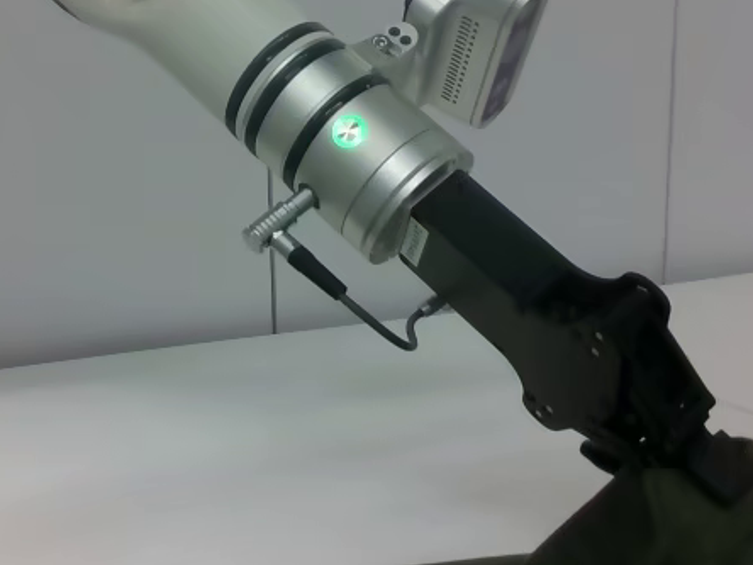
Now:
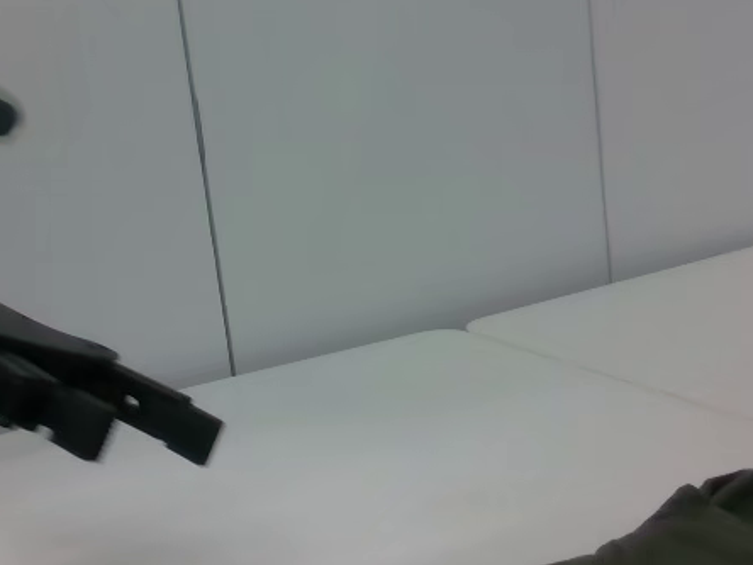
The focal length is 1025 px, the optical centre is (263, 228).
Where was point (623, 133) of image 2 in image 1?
[695, 134]
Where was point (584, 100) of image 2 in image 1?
[659, 97]
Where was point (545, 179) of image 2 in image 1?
[609, 172]
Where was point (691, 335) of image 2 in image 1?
[744, 343]
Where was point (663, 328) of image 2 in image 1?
[716, 334]
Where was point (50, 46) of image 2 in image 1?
out of view
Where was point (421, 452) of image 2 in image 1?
[461, 426]
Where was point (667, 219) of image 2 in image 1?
[729, 227]
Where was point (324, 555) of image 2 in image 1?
[359, 514]
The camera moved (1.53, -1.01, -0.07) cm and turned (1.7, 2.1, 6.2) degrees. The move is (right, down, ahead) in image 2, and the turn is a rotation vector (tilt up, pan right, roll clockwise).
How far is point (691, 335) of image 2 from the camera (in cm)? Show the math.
In image 1: (744, 343)
Lens distortion: small
With the camera's turn undone = (744, 343) rotated by (-1.7, -2.1, -6.2) degrees = (711, 322)
Disparity in x = 711 - 691 = 20 px
Pixels from centre = 711 - 263 = 448 px
Depth = (focal length * move right - pixels from centre * move ahead) / disparity = (1025 * 1.53 - 448 * (-0.07)) / 20 = (1568.25 - (-31.36)) / 20 = 1599.61 / 20 = 80.0 cm
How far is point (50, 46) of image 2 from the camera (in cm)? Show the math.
In image 1: out of view, so can't triangulate
Depth by eye: about 80.8 cm
